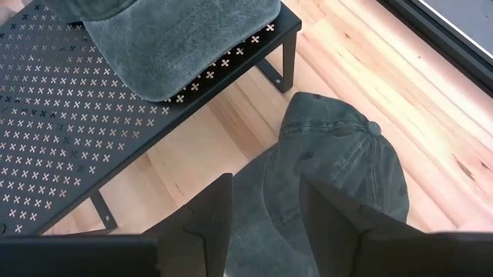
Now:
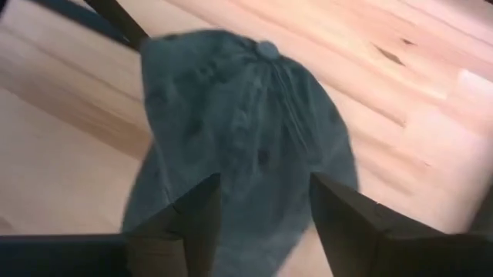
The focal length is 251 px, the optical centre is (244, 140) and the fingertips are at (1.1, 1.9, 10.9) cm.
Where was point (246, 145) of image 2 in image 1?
[338, 179]
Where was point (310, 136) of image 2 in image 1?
[381, 195]
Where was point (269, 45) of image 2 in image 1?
[376, 126]
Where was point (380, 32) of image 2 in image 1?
[463, 150]
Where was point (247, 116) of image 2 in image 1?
[345, 162]
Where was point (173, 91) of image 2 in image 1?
[307, 127]
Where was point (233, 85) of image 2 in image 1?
[344, 140]
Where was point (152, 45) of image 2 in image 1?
[305, 96]
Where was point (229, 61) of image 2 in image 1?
[347, 125]
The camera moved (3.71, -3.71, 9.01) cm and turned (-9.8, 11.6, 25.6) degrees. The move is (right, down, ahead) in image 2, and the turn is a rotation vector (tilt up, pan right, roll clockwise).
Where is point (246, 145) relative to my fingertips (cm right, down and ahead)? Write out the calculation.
In image 1: (338, 179)
Lens distortion: small
With the camera's turn undone = (338, 179) rotated by (9.8, -11.6, -25.6) degrees = (283, 105)
Parallax in y = 105 − 145 = -40 px
Pixels from centre = 105 − 140 = -35 px
Depth = (focal length × move down − pixels from centre × move ahead) ÷ parallax = (251 × (-3.71) − (-35) × 9.01) ÷ (-40) = (-931.21 − (-315.35)) ÷ (-40) = -615.86 ÷ (-40) = 15.4 cm
Right of the camera = (x − centre x) × depth ÷ focal length = (246 − 244) × 15.4 ÷ 251 = 0.1 cm
Down from the camera = (y − centre y) × depth ÷ focal length = (145 − 140) × 15.4 ÷ 251 = 0.3 cm
Offset = (right, down, depth) − fingertips = (0.1, 0.3, 15.4) − (1.1, 1.9, 10.9) = (-1.0, -1.6, 4.5) cm
Between the fingers? no
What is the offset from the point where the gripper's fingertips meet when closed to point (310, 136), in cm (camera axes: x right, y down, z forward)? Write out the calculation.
In image 1: (381, 195)
Lens distortion: small
With the camera's turn undone = (381, 195) rotated by (9.8, -11.6, -25.6) degrees = (322, 102)
Parallax in y = 102 − 136 = -34 px
Pixels from centre = 102 − 140 = -38 px
Depth = (focal length × move down − pixels from centre × move ahead) ÷ parallax = (251 × (-3.71) − (-38) × 9.01) ÷ (-34) = (-931.21 − (-342.38)) ÷ (-34) = -588.83 ÷ (-34) = 17.3 cm
Right of the camera = (x − centre x) × depth ÷ focal length = (310 − 244) × 17.3 ÷ 251 = 4.5 cm
Down from the camera = (y − centre y) × depth ÷ focal length = (136 − 140) × 17.3 ÷ 251 = -0.3 cm
Offset = (right, down, depth) − fingertips = (4.5, -0.3, 17.3) − (1.1, 1.9, 10.9) = (3.4, -2.2, 6.4) cm
Between the fingers? no
